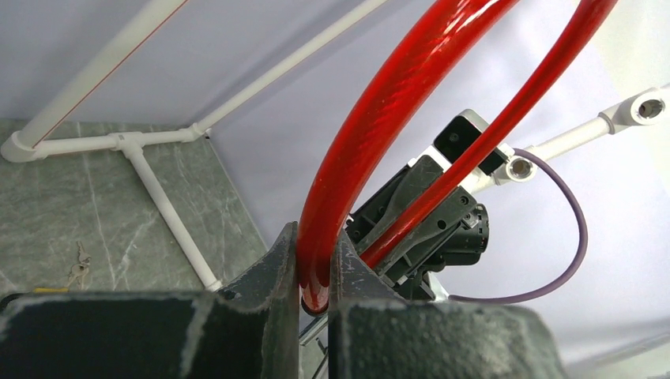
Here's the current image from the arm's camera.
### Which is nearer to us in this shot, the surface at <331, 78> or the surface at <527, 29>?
surface at <527, 29>

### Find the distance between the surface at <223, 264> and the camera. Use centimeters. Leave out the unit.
76.2

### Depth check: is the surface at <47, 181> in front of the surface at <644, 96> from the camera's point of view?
No.

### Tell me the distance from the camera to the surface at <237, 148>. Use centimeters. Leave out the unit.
95.7

